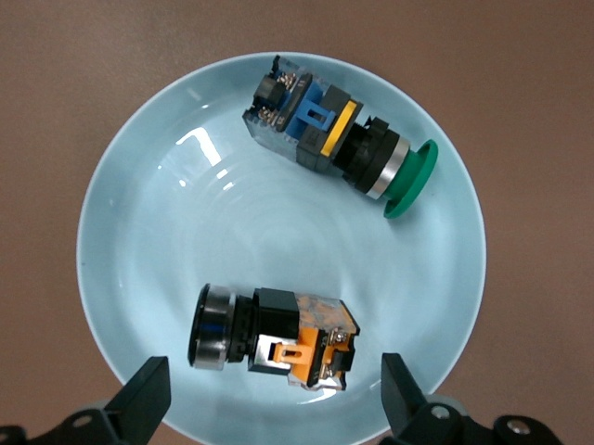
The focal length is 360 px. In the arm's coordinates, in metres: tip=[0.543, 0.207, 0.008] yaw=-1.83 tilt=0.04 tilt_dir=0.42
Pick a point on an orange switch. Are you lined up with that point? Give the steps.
Orange switch: at (273, 336)
Where the gripper would land: (280, 346)
Offset right in the picture ≈ 0.001 m
Offset up in the picture ≈ 0.021 m
Picture right, in the arm's axes = (cos(yaw), sin(yaw)) = (cos(-1.83), sin(-1.83)) = (-0.256, -0.967)
Picture up, in the arm's axes = (-sin(yaw), cos(yaw)) = (0.967, -0.256)
Move = offset right × picture right + offset up × picture up = 0.001 × (-0.256, -0.967) + 0.021 × (0.967, -0.256) = (0.020, -0.006) m
Target = tip + move = (0.543, 0.207) + (0.020, -0.006) = (0.563, 0.201) m
Length of the move = √(0.020² + (-0.006)²) = 0.021 m
Lined up (within 0.02 m)? 0.021 ≥ 0.02, so no
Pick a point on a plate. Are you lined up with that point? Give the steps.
Plate: at (167, 241)
Where the gripper would land: (280, 346)
Offset right in the picture ≈ -0.056 m
Offset up in the picture ≈ 0.055 m
Picture right, in the arm's axes = (cos(yaw), sin(yaw)) = (cos(-1.83), sin(-1.83)) = (-0.256, -0.967)
Picture up, in the arm's axes = (-sin(yaw), cos(yaw)) = (0.967, -0.256)
Move = offset right × picture right + offset up × picture up = -0.056 × (-0.256, -0.967) + 0.055 × (0.967, -0.256) = (0.068, 0.040) m
Target = tip + move = (0.543, 0.207) + (0.068, 0.040) = (0.611, 0.247) m
Length of the move = √(0.068² + 0.040²) = 0.079 m
Lined up (within 0.02 m)? 0.079 ≥ 0.02, so no
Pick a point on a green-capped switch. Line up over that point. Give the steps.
Green-capped switch: at (338, 145)
Where the gripper would land: (280, 346)
Offset right in the picture ≈ 0.028 m
Offset up in the picture ≈ 0.094 m
Picture right, in the arm's axes = (cos(yaw), sin(yaw)) = (cos(-1.83), sin(-1.83)) = (-0.256, -0.967)
Picture up, in the arm's axes = (-sin(yaw), cos(yaw)) = (0.967, -0.256)
Move = offset right × picture right + offset up × picture up = 0.028 × (-0.256, -0.967) + 0.094 × (0.967, -0.256) = (0.084, -0.051) m
Target = tip + move = (0.543, 0.207) + (0.084, -0.051) = (0.627, 0.156) m
Length of the move = √(0.084² + (-0.051)²) = 0.098 m
Lined up before the move (within 0.02 m)? 0.098 ≥ 0.02, so no
